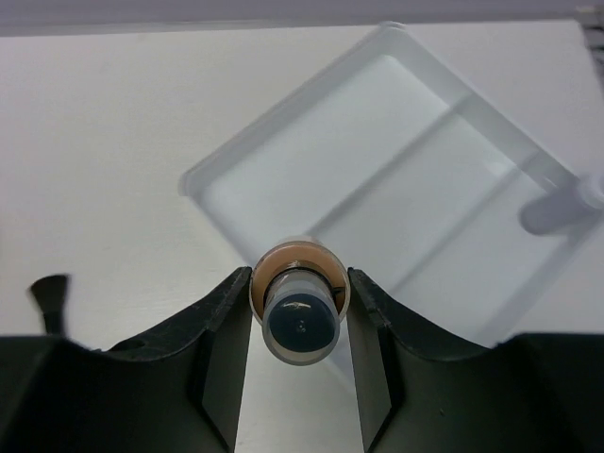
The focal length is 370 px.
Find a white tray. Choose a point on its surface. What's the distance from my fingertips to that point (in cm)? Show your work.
Where the fingertips would meet: at (298, 277), depth ≈ 14.9 cm
White tray: at (384, 160), depth ≈ 36.2 cm
Ahead = object depth - fingertip depth = 36.2 - 14.9 = 21.3 cm
Right of the fingertips ≈ 8.3 cm
Down from the fingertips ≈ -8.3 cm
Total distance = √(ahead² + right² + down²) = √(21.3² + 8.3² + (-8.3)²) = 24.3 cm
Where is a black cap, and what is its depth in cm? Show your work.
Location: (303, 325)
Edge pixels: (276, 340), (328, 306)
Size in pixels = √((328 - 276)² + (340 - 306)²) = 62 px
Physical size ≈ 1.7 cm
Distance from the camera = focal length · physical size / size in pixels = 370 · 1.7 / 62 = 10.1 cm
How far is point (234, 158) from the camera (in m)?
0.358
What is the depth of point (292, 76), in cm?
39.3
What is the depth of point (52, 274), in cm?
32.5
